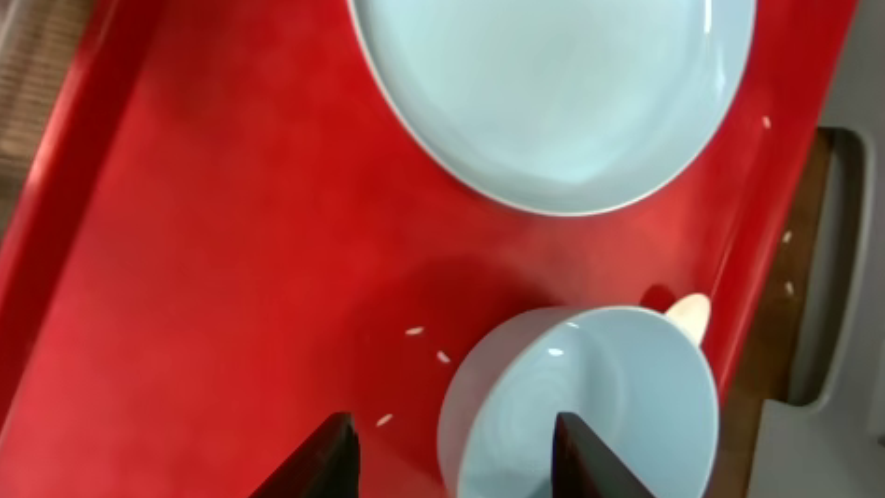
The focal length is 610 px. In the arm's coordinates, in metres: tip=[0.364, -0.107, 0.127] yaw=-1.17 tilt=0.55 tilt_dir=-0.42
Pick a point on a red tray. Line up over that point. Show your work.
Red tray: pixel (245, 234)
Going straight down, the gripper lands at: (304, 289)
Gap right in the picture ≈ -0.020 m
Gap up in the picture ≈ 0.022 m
Picture right, in the arm's axes = (cos(yaw), sin(yaw)) = (cos(-1.17), sin(-1.17)) = (0.390, -0.921)
Picture up, in the arm's axes = (-sin(yaw), cos(yaw)) = (0.921, 0.390)
Move = gap right × picture right + gap up × picture up = -0.020 × (0.390, -0.921) + 0.022 × (0.921, 0.390) = (0.012, 0.027) m
Target = tip + move = (0.364, -0.107) + (0.012, 0.027) = (0.376, -0.080) m
Distance to move = √(0.012² + 0.027²) = 0.030 m
Lined up to begin with (within 0.02 m)? 0.030 ≥ 0.02, so no
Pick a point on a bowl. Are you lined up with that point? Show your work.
Bowl: pixel (553, 4)
Going straight down, the gripper lands at: (304, 289)
Gap right in the picture ≈ 0.101 m
Gap up in the picture ≈ 0.112 m
Picture right, in the arm's axes = (cos(yaw), sin(yaw)) = (cos(-1.17), sin(-1.17)) = (0.390, -0.921)
Picture up, in the arm's axes = (-sin(yaw), cos(yaw)) = (0.921, 0.390)
Move = gap right × picture right + gap up × picture up = 0.101 × (0.390, -0.921) + 0.112 × (0.921, 0.390) = (0.143, -0.049) m
Target = tip + move = (0.364, -0.107) + (0.143, -0.049) = (0.507, -0.156) m
Distance to move = √(0.143² + (-0.049)²) = 0.151 m
Lined up (within 0.02 m)? 0.151 ≥ 0.02, so no
